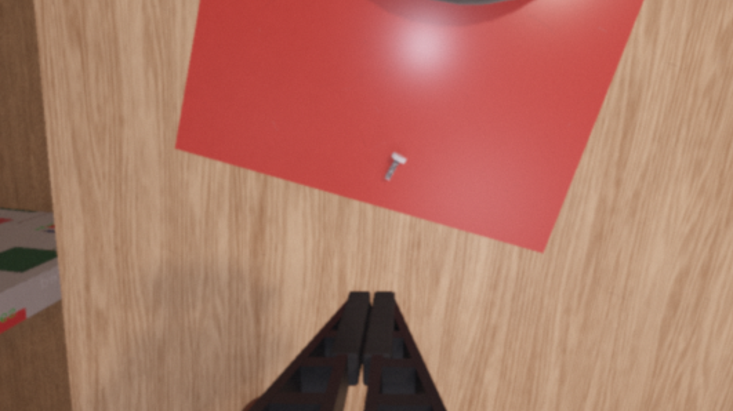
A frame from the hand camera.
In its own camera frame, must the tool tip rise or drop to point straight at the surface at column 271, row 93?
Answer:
Up
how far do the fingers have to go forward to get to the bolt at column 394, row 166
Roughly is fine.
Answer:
Approximately 0.18m
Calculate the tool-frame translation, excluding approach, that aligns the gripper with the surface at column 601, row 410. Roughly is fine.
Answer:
Right 0.20m / down 0.24m
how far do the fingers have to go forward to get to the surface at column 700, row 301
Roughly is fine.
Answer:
Approximately 0.19m
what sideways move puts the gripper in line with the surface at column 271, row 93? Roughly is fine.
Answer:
Left 0.10m
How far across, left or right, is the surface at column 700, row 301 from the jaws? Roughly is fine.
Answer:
Right 0.27m
